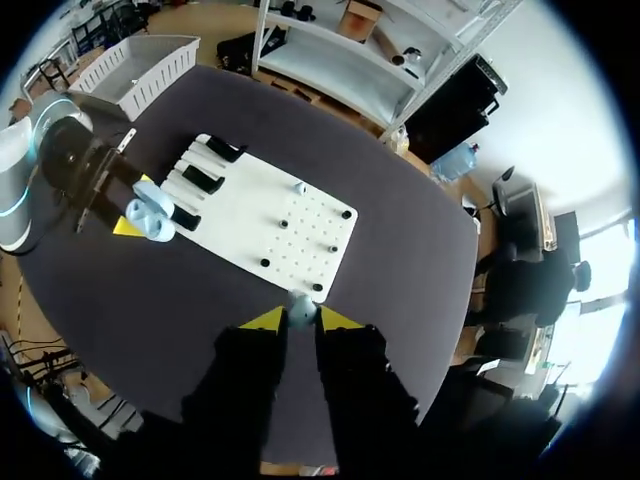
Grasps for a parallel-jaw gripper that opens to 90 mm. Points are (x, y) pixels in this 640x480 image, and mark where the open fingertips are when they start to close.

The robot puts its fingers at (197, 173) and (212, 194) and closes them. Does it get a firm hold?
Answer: No

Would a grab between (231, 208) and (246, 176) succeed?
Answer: No

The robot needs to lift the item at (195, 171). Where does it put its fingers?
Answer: [[196, 196], [212, 172]]

